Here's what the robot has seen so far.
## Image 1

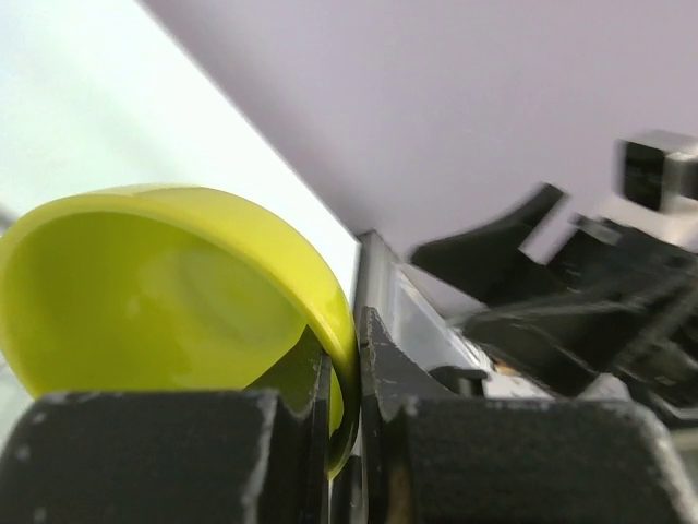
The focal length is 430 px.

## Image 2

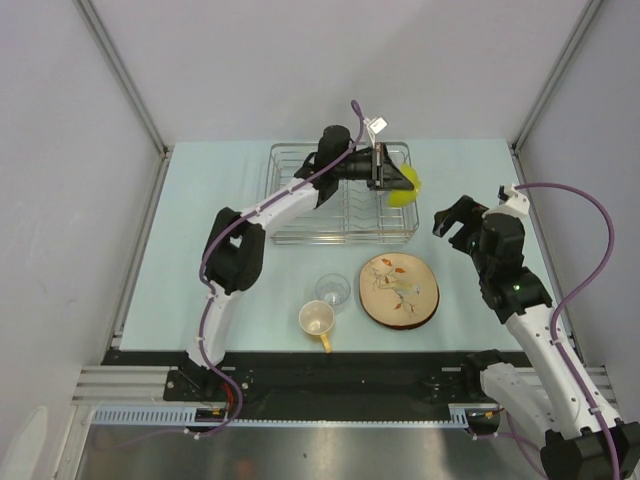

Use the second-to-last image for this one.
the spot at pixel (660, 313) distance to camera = 8.5 inches
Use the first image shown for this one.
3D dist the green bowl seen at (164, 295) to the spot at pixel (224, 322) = 1.0 inches
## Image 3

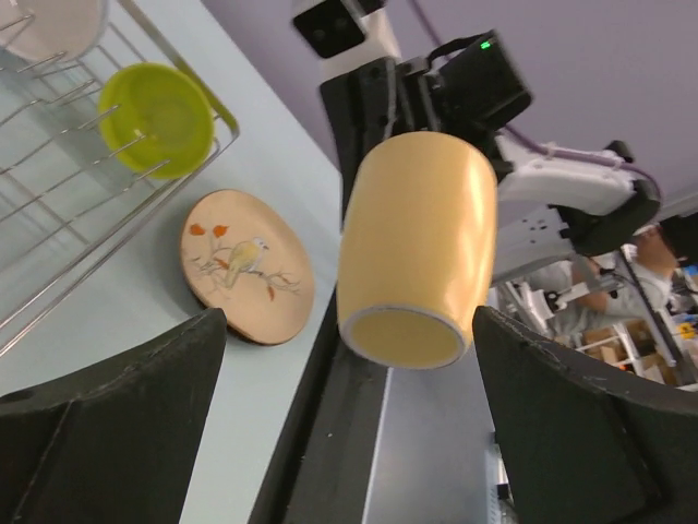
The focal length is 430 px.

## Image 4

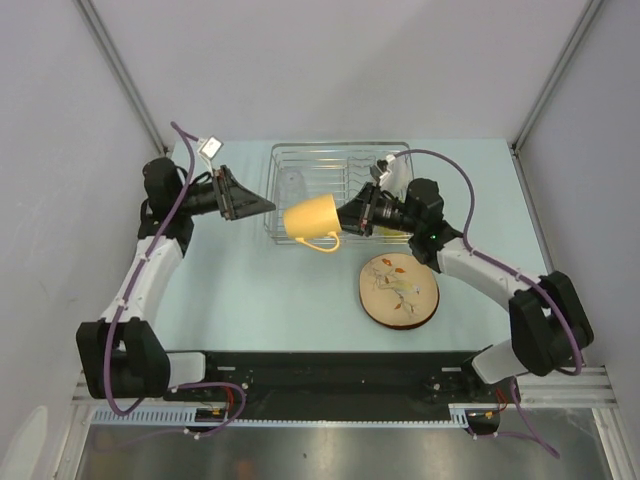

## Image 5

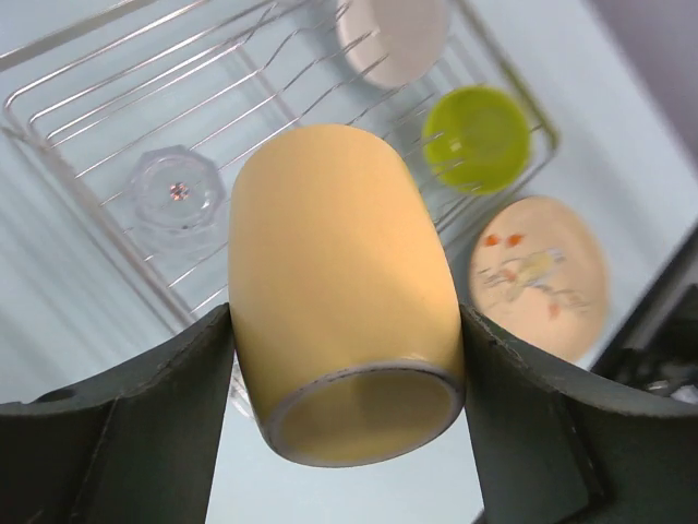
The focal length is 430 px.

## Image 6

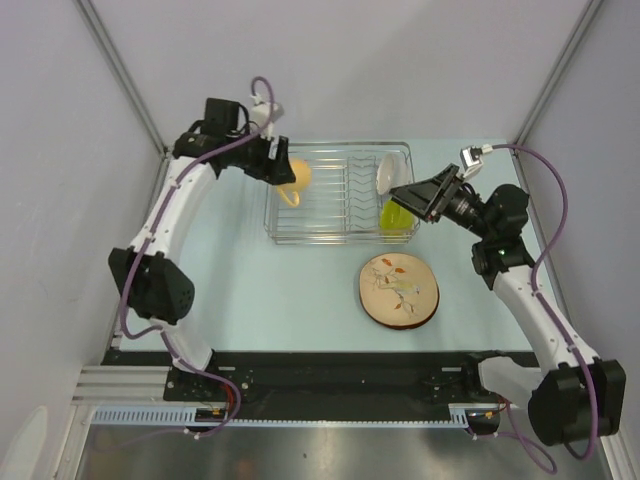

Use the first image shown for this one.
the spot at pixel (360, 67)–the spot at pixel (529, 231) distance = 13.4 inches
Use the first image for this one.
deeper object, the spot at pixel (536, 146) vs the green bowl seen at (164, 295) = The spot at pixel (536, 146)
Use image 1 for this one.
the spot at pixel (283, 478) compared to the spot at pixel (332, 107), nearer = The spot at pixel (283, 478)
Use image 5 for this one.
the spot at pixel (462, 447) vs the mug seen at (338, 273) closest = The mug seen at (338, 273)
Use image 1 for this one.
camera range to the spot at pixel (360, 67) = 21.1 inches
